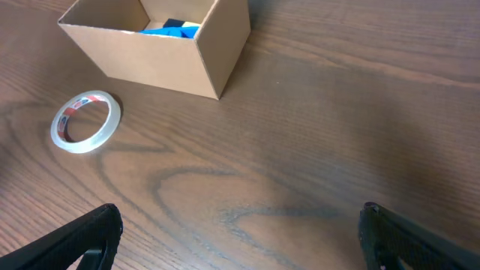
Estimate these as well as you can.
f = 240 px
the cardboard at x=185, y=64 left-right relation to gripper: Left
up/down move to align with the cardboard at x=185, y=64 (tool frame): Up 0.028 m
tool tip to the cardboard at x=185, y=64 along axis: 0.210 m
